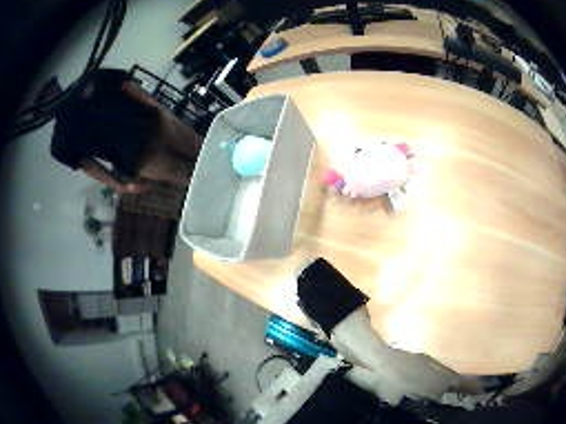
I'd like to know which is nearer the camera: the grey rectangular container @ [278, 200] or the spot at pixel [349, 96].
the grey rectangular container @ [278, 200]

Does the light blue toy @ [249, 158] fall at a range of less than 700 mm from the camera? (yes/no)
yes

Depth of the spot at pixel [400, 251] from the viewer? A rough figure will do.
roughly 275 mm

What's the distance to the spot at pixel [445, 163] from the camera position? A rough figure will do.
roughly 255 mm

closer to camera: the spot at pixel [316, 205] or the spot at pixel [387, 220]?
the spot at pixel [387, 220]

